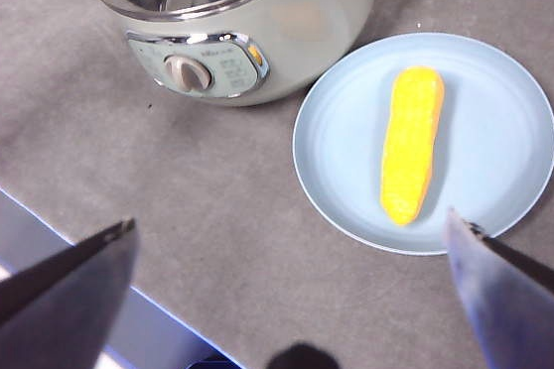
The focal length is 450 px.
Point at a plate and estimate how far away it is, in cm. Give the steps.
Position in the image: (506, 96)
Endpoints: (301, 185), (547, 100)
Size in pixels = √((547 − 301)² + (185 − 100)²) = 260 px
Physical size ≈ 19.7 cm
Distance = focal length × physical size ÷ size in pixels = 450 × 19.7 ÷ 260 = 34.1 cm
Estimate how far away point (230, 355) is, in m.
0.331
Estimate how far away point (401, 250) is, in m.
0.323
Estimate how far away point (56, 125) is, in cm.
49.6
